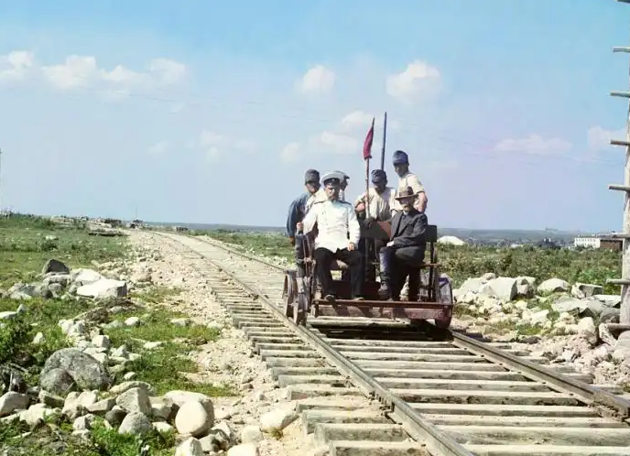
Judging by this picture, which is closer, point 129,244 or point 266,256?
point 266,256

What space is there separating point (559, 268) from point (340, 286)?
57.1ft

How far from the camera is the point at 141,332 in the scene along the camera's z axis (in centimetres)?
1113

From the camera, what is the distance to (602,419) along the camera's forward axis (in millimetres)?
6467

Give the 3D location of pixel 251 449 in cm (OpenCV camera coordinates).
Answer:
(-43, 148, 563)

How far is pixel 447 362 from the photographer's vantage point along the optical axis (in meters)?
9.10

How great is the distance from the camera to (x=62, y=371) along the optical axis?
7455 mm

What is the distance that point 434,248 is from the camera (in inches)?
424

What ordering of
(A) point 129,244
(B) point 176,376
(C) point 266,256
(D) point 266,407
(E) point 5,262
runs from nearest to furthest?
1. (D) point 266,407
2. (B) point 176,376
3. (E) point 5,262
4. (C) point 266,256
5. (A) point 129,244

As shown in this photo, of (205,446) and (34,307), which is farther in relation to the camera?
(34,307)

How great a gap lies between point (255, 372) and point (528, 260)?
23.7m

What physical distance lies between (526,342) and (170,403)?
6301 millimetres

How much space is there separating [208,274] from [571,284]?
9.09 metres

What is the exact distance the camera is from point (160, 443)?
580 cm

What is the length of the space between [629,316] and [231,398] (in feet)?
19.3

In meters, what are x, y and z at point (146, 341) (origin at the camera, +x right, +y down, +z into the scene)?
(-2.12, 1.42, 10.56)

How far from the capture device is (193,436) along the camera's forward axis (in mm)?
6073

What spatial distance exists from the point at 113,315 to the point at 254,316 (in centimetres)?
214

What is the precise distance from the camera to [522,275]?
72.8ft

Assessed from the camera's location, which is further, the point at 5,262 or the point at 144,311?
the point at 5,262

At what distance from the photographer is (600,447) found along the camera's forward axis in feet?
18.7

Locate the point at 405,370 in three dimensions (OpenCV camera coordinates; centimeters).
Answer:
(88, 140, 824)

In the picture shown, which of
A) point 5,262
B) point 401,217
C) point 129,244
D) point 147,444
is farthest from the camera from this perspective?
point 129,244
